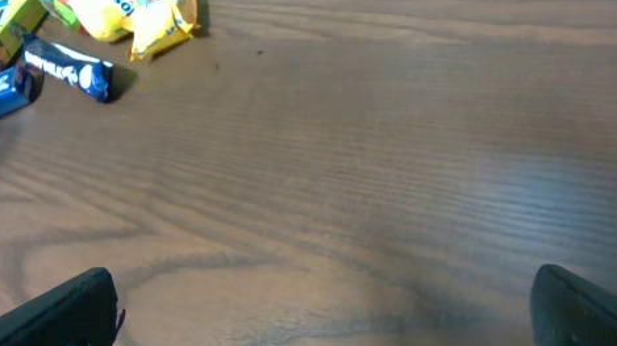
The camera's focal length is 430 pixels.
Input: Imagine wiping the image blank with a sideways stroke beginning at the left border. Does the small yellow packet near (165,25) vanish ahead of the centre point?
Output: yes
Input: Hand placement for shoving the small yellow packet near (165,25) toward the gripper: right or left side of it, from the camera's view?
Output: left
